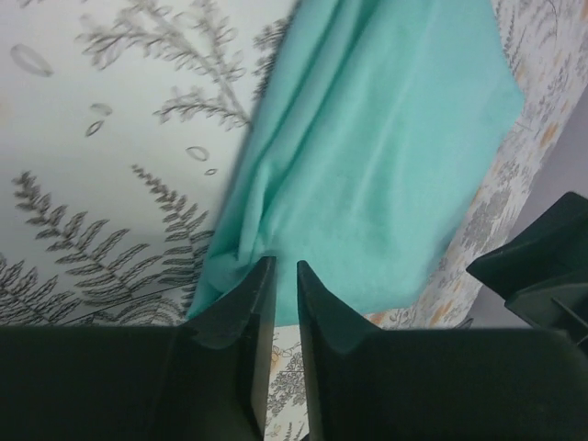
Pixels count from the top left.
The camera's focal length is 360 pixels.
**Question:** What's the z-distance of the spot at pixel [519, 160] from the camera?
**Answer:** 0.462 m

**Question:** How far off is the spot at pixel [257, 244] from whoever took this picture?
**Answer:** 0.145 m

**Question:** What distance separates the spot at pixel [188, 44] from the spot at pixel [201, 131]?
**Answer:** 0.027 m

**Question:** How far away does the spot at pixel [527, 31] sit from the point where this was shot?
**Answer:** 0.291 m

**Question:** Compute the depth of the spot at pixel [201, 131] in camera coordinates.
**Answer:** 0.120 m

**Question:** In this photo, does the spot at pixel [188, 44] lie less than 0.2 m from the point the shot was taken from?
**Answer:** yes

